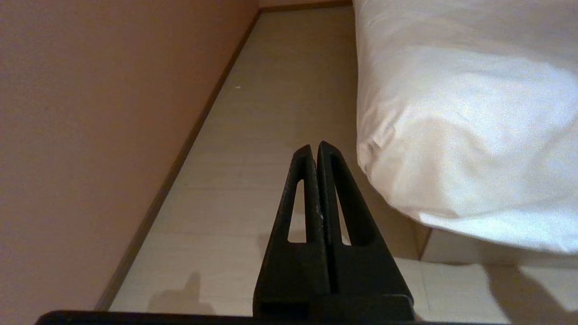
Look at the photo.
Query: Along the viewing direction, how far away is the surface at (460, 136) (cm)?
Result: 44.0 cm
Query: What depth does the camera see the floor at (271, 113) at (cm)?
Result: 133.0 cm
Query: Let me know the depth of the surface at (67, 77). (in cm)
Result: 70.9 cm
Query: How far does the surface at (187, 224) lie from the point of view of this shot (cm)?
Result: 98.6 cm
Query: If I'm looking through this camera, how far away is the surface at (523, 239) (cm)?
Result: 51.5 cm
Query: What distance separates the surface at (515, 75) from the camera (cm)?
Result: 42.8 cm
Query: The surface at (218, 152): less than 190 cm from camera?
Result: Yes
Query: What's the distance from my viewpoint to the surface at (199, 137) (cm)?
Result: 128.3 cm
